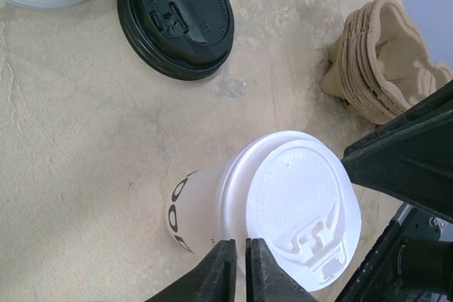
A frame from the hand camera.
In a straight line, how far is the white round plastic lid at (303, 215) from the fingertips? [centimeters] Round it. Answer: 4 centimeters
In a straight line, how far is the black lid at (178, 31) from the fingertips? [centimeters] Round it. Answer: 17 centimeters
